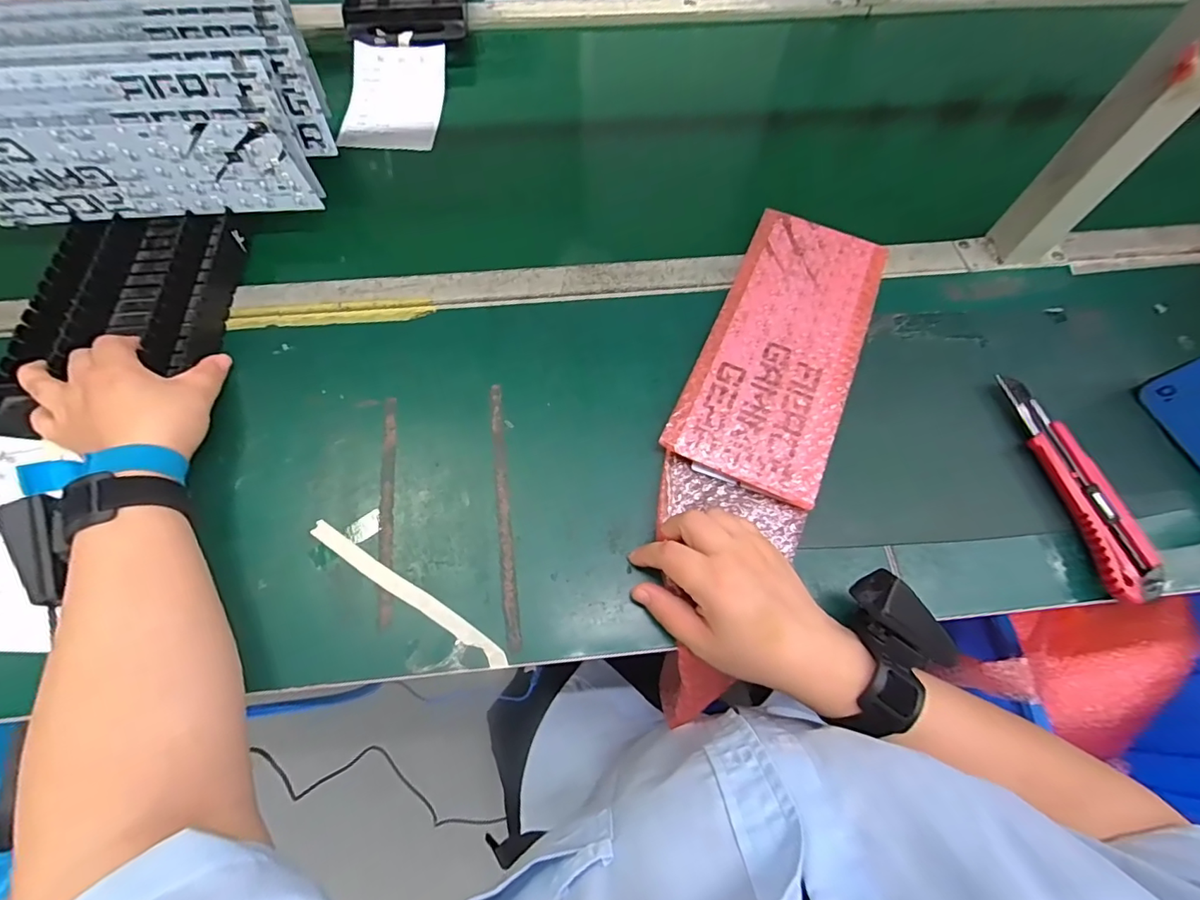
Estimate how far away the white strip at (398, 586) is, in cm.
36.2
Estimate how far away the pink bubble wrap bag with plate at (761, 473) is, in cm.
43.2
